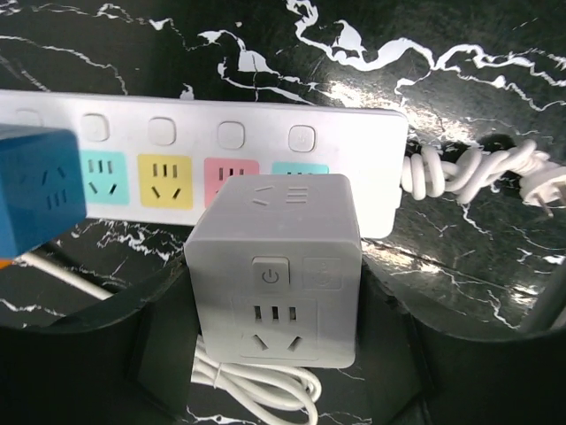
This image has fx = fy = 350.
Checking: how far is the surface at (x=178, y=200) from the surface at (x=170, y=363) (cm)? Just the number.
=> 13.7
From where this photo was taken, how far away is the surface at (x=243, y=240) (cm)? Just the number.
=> 11.1
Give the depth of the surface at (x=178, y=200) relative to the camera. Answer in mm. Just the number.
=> 220
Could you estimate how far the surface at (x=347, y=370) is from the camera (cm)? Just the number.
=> 29.2
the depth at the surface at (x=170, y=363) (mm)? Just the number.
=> 98
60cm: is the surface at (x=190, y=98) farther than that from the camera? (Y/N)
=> N
